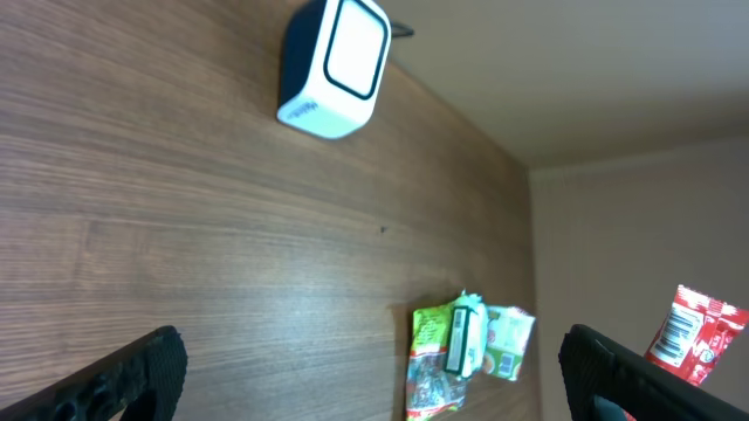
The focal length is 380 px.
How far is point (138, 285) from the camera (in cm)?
26.2
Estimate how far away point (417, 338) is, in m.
0.480
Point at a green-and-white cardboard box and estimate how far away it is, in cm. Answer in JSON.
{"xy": [510, 322], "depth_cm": 61.8}
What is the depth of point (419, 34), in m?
0.494
